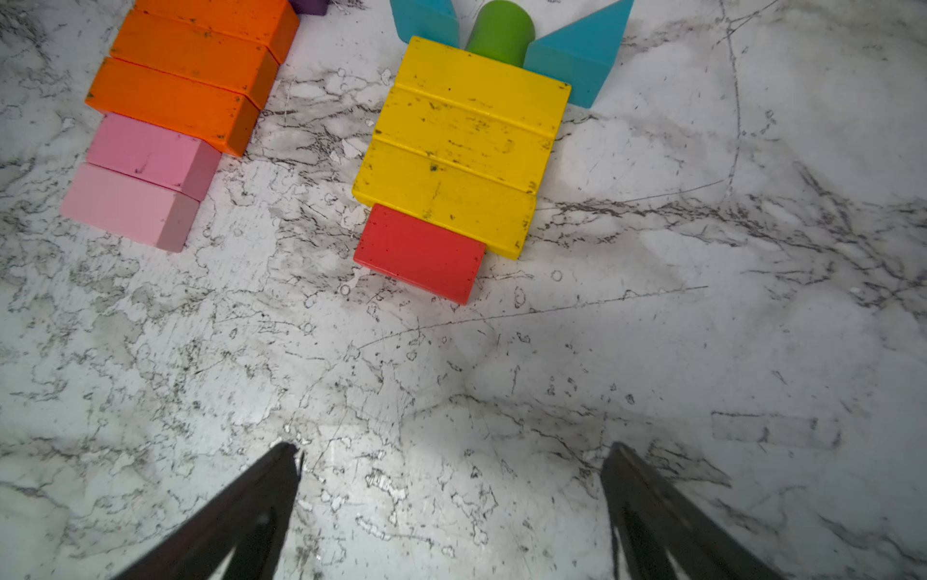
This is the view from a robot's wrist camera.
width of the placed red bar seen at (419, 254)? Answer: Something like 3 cm.
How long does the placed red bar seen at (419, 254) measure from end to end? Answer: Estimated 6 cm.
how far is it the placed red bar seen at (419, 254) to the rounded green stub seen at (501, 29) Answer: approx 12 cm
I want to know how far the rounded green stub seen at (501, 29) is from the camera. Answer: About 18 cm.
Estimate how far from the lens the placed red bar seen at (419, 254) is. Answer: Close to 16 cm.
